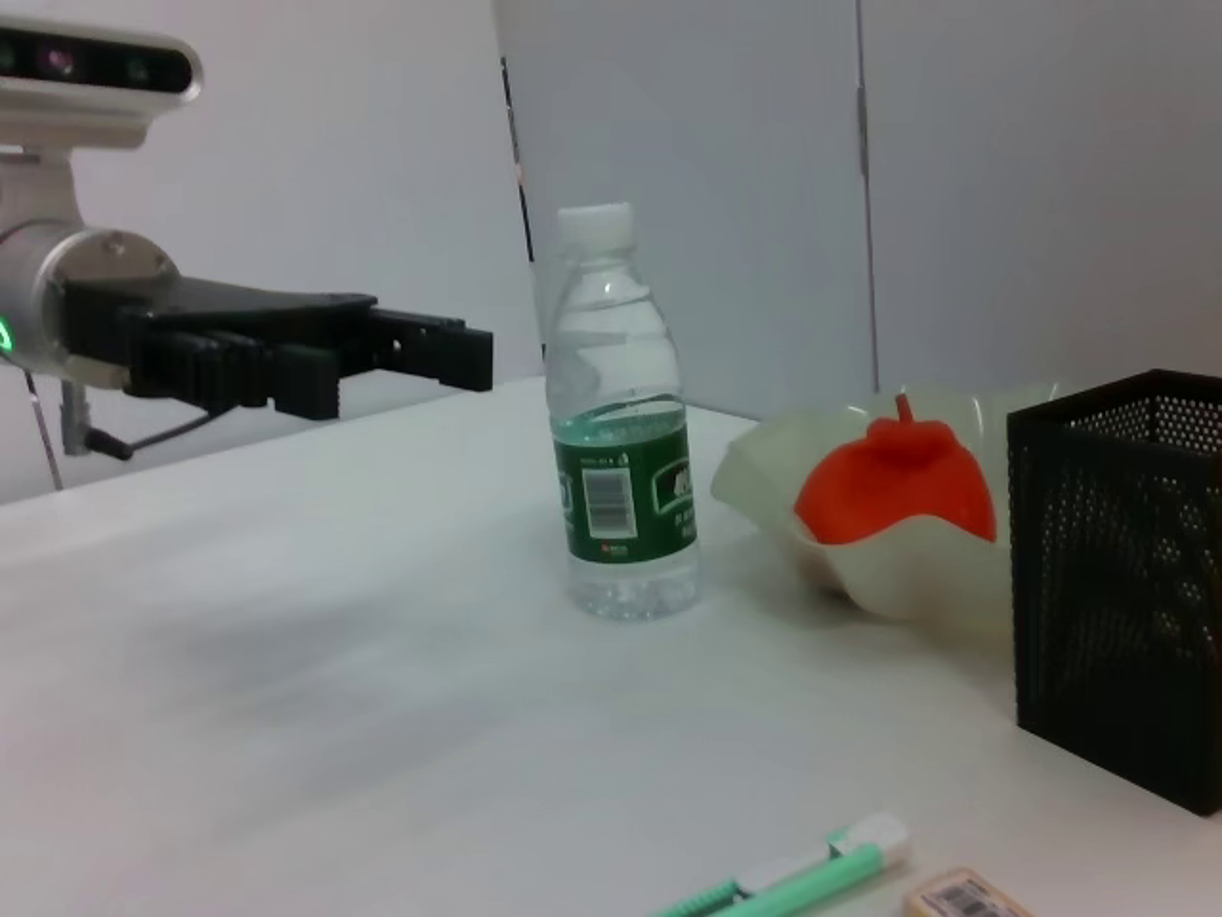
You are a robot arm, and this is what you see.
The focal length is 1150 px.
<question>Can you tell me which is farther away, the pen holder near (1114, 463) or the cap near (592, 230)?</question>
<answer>The cap.</answer>
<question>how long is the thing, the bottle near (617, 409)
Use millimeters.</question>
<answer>Around 176 mm.</answer>
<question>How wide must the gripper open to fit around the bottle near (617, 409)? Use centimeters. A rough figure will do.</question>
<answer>Around 6 cm.</answer>
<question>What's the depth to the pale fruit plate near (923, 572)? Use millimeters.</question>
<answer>Around 439 mm.</answer>
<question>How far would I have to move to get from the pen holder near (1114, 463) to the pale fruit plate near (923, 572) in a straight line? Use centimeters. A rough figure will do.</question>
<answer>Around 12 cm.</answer>
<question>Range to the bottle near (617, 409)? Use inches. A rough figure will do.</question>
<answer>Around 19 in.</answer>
